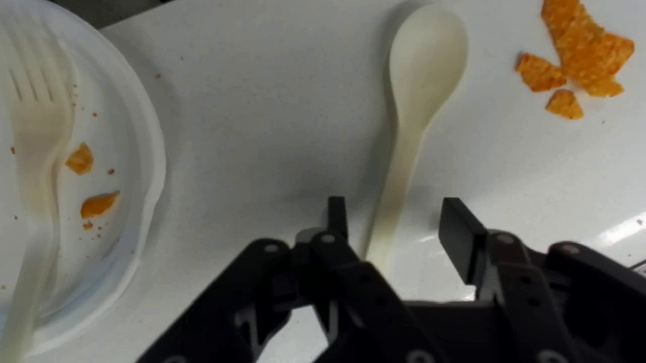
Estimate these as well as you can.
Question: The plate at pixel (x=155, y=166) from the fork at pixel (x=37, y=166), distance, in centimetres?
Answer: 5.4

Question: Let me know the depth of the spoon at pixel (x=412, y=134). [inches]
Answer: 6.8

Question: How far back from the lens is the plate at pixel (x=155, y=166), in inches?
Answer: 6.1

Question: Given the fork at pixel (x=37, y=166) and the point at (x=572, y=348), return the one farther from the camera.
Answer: fork at pixel (x=37, y=166)

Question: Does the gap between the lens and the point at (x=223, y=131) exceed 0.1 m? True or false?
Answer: True.

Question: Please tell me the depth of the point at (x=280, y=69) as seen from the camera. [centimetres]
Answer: 16.8

